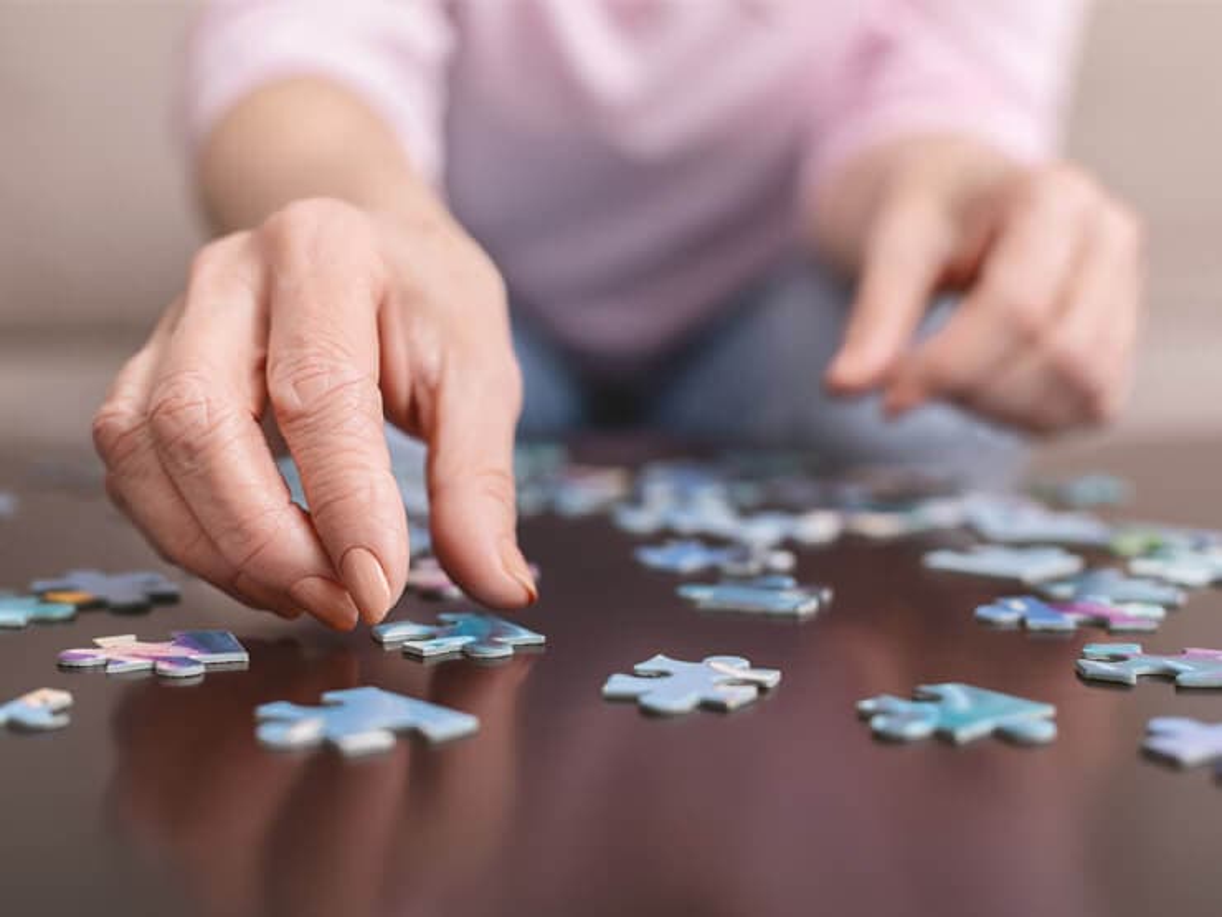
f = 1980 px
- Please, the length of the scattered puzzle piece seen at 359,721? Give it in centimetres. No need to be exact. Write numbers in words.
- Four centimetres
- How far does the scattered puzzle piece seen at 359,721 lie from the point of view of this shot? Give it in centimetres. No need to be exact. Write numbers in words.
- Thirty-three centimetres
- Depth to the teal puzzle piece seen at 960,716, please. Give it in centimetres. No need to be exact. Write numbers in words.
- Thirty-four centimetres
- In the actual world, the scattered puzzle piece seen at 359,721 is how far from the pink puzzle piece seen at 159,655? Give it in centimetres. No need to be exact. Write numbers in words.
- Six centimetres
